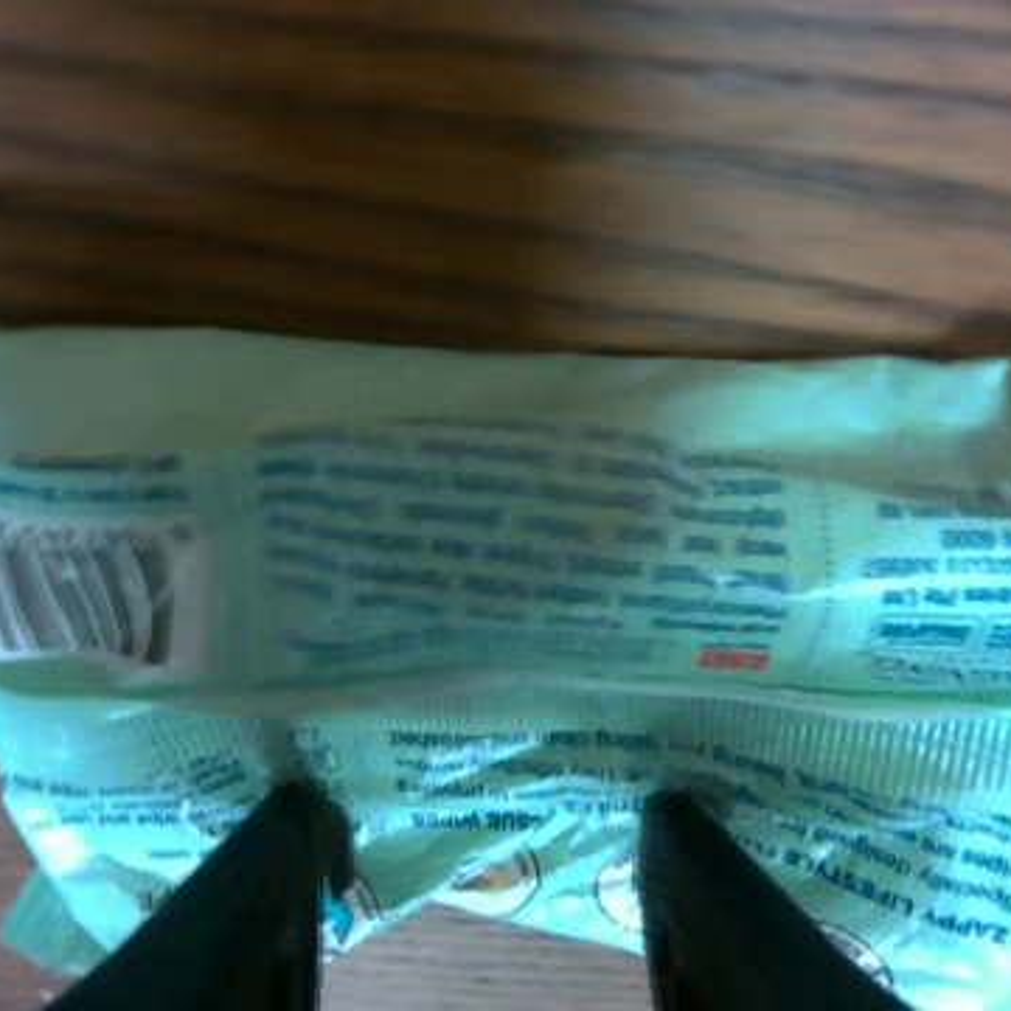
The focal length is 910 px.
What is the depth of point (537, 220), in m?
0.087
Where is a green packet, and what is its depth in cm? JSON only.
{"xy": [506, 588], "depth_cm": 8.6}
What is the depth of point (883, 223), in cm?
8.9
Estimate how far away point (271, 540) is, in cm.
8.3
